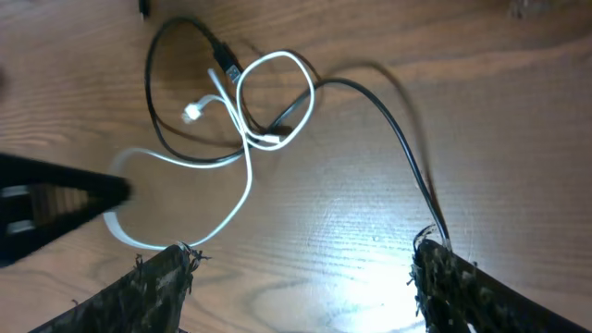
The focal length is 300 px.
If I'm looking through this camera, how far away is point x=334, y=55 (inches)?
That's 10.3 inches.

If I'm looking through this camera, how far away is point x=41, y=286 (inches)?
Looks like 22.2 inches.

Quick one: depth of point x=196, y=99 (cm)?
Maybe 33.5 centimeters.

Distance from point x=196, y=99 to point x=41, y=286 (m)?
It comes to 0.532 meters.

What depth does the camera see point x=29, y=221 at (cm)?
That's 17.0 centimeters.

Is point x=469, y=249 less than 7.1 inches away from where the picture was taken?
Nope.

